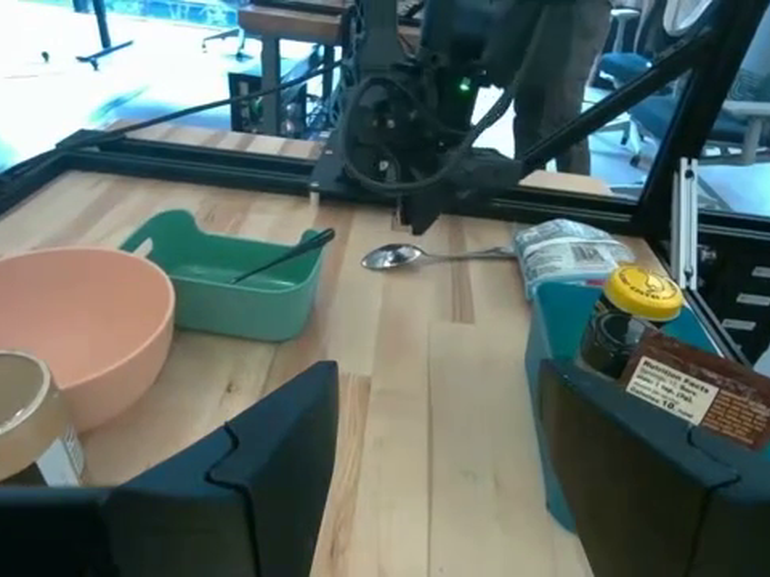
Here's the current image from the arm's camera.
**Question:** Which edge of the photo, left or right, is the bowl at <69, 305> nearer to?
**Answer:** Left.

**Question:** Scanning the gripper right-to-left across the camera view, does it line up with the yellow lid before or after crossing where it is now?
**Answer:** Before.

